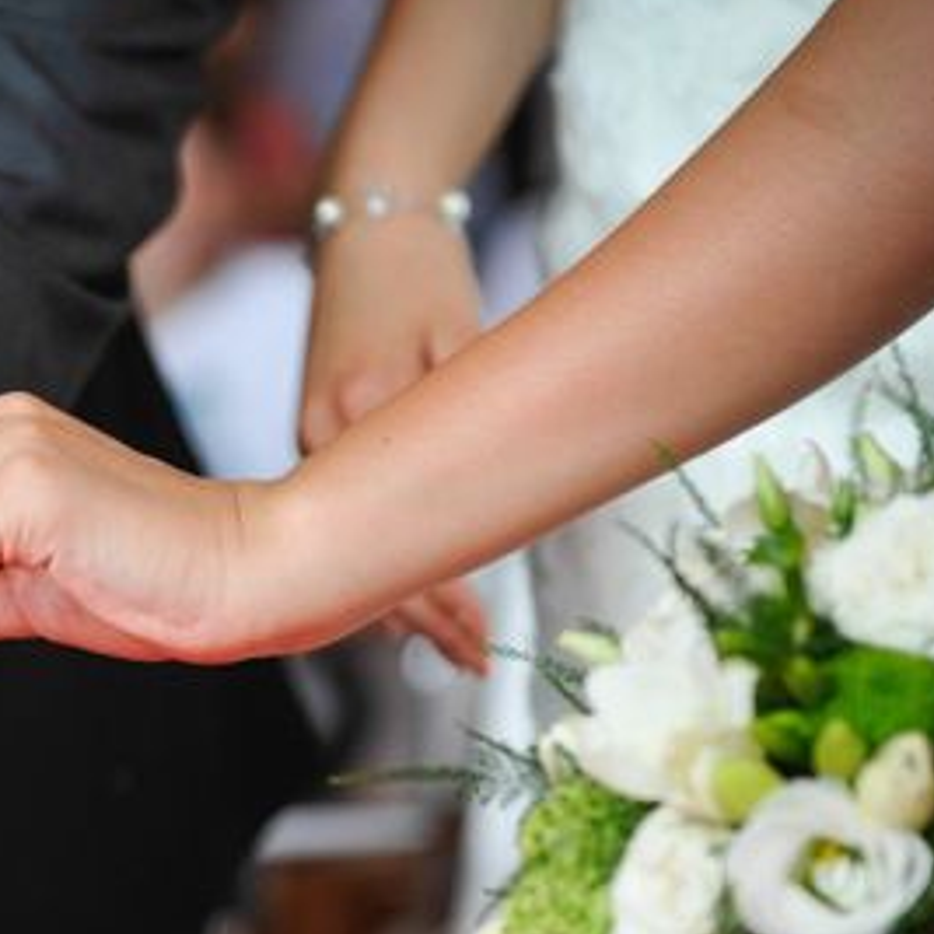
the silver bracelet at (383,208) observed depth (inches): 56
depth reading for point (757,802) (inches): 35
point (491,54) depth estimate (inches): 57
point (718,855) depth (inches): 36
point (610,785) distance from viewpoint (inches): 37
